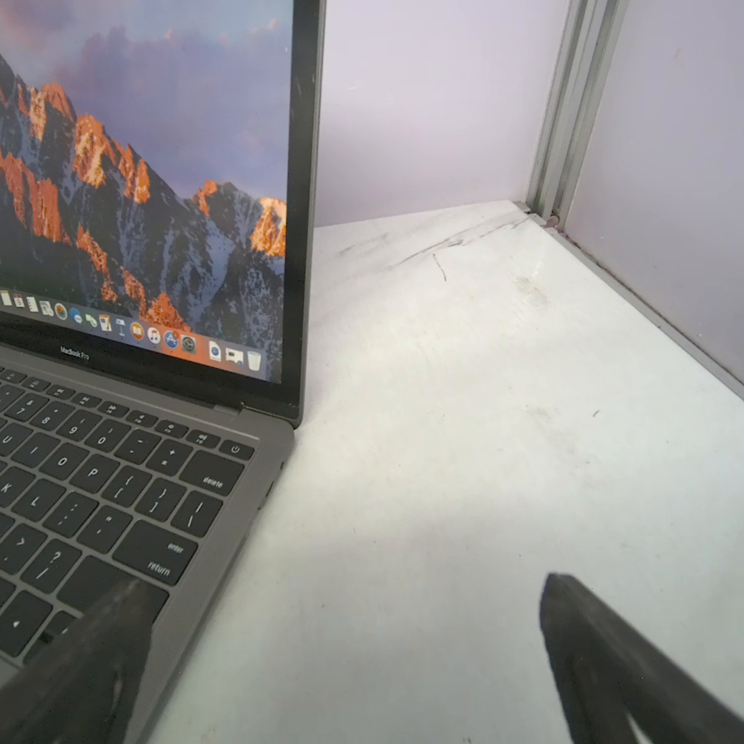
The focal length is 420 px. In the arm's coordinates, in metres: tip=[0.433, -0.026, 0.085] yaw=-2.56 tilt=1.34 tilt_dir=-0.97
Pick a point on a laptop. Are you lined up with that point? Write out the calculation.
Laptop: at (43, 445)
Where the gripper would land, going straight down: (351, 697)
Error right in the image ≈ -0.152 m
Error up in the image ≈ 0.093 m
Image right, in the arm's axes = (cos(yaw), sin(yaw)) = (cos(-2.56), sin(-2.56)) = (-0.836, -0.549)
Image up, in the arm's axes = (-sin(yaw), cos(yaw)) = (0.549, -0.836)
Move = error right * image right + error up * image up = -0.152 * (-0.836, -0.549) + 0.093 * (0.549, -0.836) = (0.178, 0.006) m
New position = tip + move = (0.433, -0.026) + (0.178, 0.006) = (0.611, -0.020) m
Distance to move = sqrt(0.178^2 + 0.006^2) = 0.178 m
Lined up (within 0.02 m)? 0.178 >= 0.02, so no
